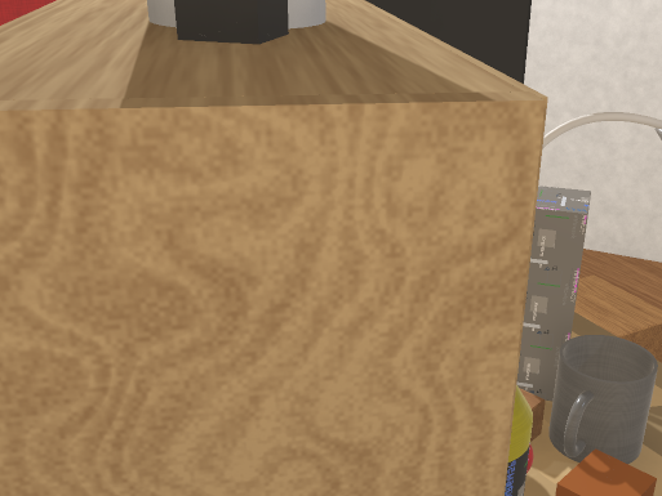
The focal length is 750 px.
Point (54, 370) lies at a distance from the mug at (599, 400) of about forty-nine centimetres.
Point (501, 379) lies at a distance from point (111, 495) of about thirteen centimetres.
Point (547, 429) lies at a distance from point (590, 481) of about twelve centimetres.
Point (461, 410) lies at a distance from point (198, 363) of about nine centimetres.
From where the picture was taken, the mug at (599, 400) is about sixty-one centimetres away.
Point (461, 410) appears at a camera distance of twenty-five centimetres.
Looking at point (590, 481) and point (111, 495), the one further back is point (590, 481).
